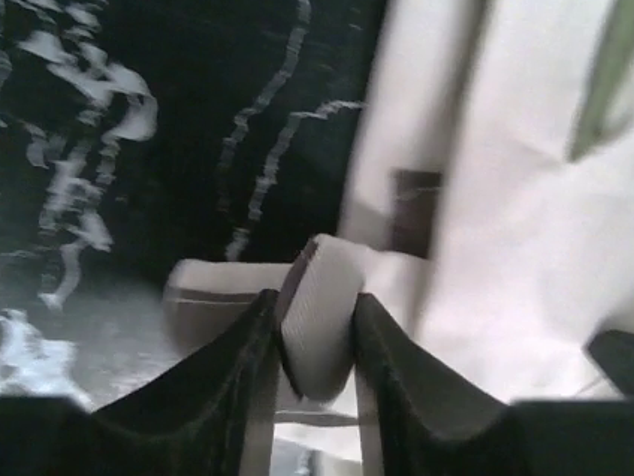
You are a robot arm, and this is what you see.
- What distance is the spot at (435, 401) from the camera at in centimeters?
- ~7.9 centimeters.
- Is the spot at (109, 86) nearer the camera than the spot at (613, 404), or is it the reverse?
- The spot at (613, 404).
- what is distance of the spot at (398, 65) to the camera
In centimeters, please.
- ~14.8 centimeters.
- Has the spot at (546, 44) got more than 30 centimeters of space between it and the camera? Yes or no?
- No.
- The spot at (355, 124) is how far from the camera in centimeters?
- ~15.7 centimeters.
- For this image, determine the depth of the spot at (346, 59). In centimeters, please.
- ~15.1 centimeters.
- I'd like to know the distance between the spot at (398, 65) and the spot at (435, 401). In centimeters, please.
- ~9.6 centimeters.
